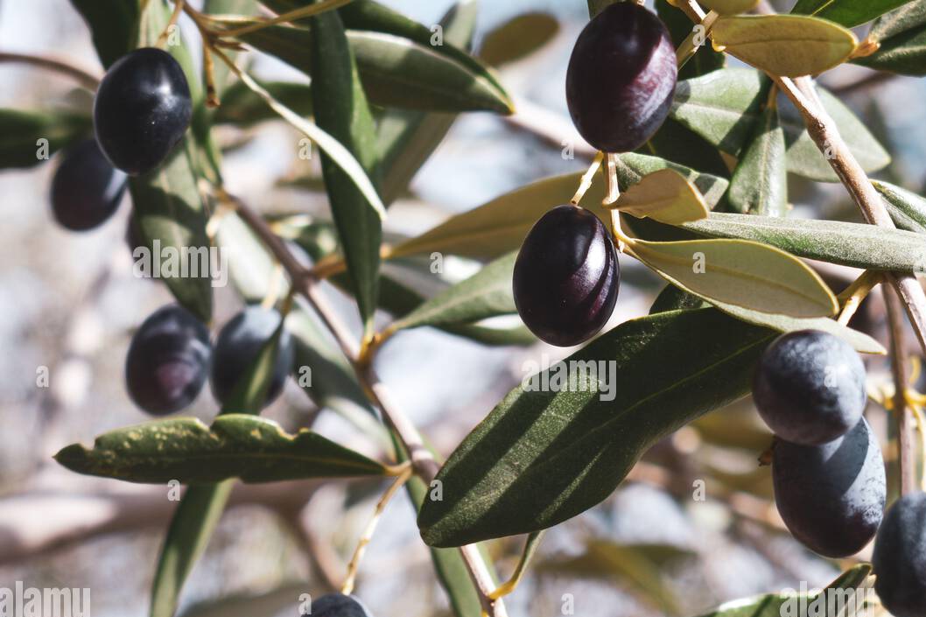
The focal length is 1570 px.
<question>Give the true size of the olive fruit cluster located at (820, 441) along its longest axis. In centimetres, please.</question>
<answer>Approx. 3.1 cm</answer>
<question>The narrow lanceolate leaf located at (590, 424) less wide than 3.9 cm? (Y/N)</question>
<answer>Y</answer>
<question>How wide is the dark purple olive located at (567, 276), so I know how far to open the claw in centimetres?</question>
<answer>Approx. 1.5 cm</answer>
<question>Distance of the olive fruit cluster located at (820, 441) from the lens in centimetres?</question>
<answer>Approx. 20.5 cm</answer>
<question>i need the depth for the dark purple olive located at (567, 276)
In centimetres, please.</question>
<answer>Approx. 22.0 cm</answer>
